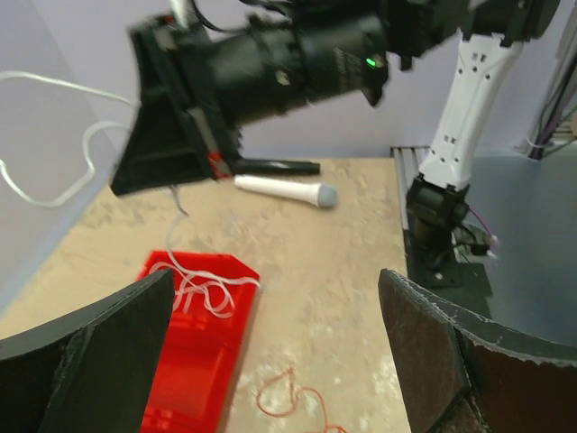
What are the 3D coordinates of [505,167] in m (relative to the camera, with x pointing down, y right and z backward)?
(-0.111, 0.452, -0.746)

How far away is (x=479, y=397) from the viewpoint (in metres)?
0.07

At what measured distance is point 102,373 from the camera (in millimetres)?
91

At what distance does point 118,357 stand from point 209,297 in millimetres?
505

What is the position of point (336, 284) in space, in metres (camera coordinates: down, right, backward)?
(0.110, 0.072, -0.593)

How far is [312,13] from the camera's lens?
20.4 cm

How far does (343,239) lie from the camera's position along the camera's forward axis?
0.66 m

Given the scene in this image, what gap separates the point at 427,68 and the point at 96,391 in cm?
77.6

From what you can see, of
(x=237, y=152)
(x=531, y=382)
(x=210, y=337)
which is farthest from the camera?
(x=210, y=337)

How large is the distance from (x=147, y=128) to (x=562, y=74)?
2.463 feet

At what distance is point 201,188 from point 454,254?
0.55 meters

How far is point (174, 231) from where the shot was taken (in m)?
0.73

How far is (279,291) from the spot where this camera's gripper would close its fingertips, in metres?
0.46

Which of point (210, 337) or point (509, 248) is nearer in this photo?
point (210, 337)

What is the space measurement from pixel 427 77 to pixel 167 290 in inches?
28.95

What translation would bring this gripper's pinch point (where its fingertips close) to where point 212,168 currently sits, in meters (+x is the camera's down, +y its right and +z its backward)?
(-0.058, -0.045, -0.081)

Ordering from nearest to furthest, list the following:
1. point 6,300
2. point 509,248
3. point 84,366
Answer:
point 84,366
point 509,248
point 6,300

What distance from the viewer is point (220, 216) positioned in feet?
2.45

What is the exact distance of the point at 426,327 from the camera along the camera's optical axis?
0.317 feet

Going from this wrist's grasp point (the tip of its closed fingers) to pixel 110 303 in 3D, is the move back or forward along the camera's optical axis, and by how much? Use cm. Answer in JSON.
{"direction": "back", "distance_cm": 4.6}

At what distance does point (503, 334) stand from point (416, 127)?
31.10 inches

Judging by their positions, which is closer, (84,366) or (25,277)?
(84,366)

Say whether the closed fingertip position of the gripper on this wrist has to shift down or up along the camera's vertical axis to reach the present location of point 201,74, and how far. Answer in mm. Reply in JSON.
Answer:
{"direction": "up", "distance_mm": 105}

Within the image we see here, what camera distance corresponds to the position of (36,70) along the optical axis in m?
0.72

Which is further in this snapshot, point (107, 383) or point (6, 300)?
point (6, 300)

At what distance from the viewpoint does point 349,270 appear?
24.08 inches

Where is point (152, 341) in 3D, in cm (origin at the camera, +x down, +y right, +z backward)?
(4.3, -5.0, -12.4)
